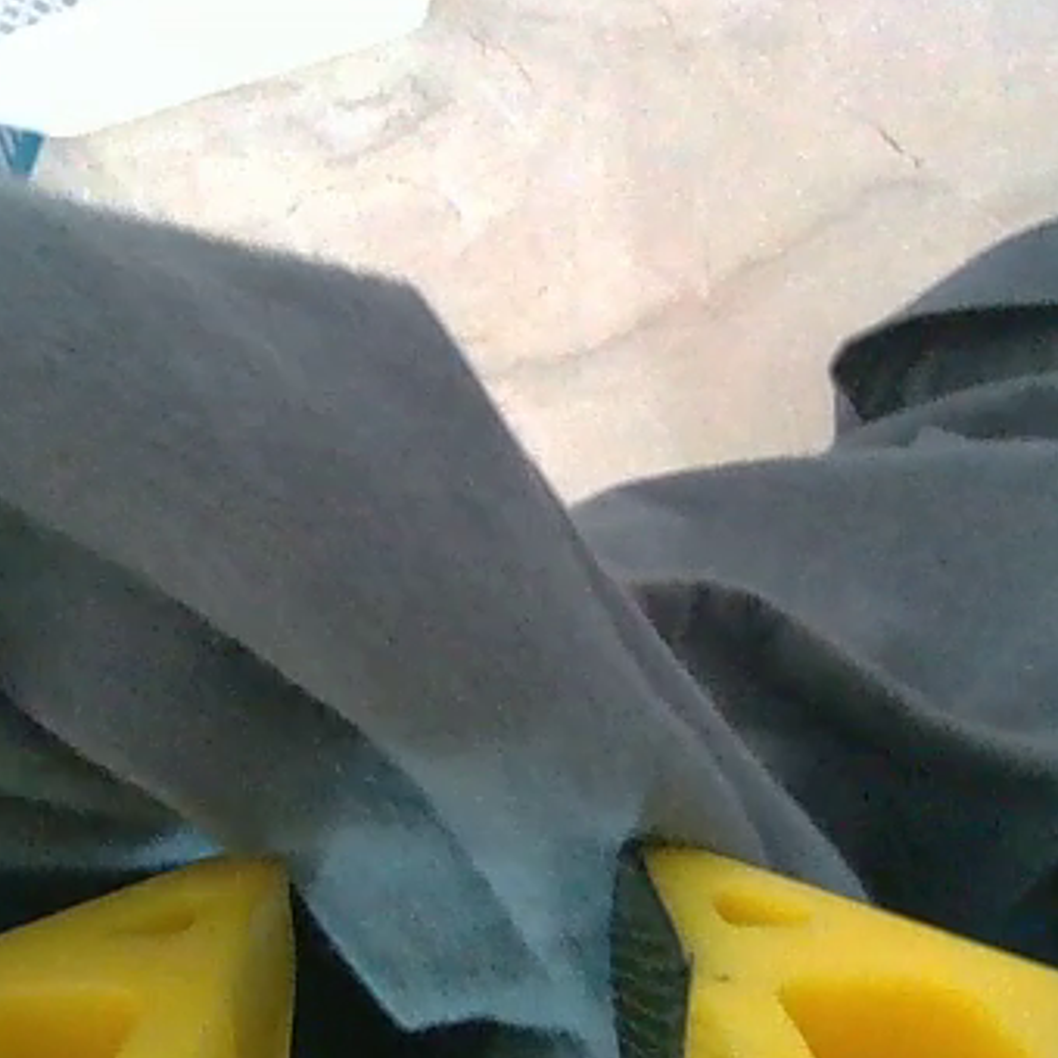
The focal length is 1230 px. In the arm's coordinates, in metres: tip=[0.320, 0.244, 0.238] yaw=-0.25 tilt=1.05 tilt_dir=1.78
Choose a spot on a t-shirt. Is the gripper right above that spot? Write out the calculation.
T-shirt: pixel (480, 851)
Spot straight below the gripper: (453, 913)
Offset right in the picture ≈ 0.006 m
Offset up in the picture ≈ 0.004 m
Picture right, in the arm's axes = (cos(yaw), sin(yaw)) = (cos(-0.25), sin(-0.25)) = (0.969, -0.247)
Picture up, in the arm's axes = (-sin(yaw), cos(yaw)) = (0.247, 0.969)
Move = offset right * picture right + offset up * picture up = 0.006 * (0.969, -0.247) + 0.004 * (0.247, 0.969) = (0.007, 0.002) m
Target = tip + move = (0.320, 0.244) + (0.007, 0.002) = (0.327, 0.246) m
Length of the move = sqrt(0.007^2 + 0.002^2) = 0.007 m
Lined up (within 0.02 m)? 0.007 < 0.02, so yes
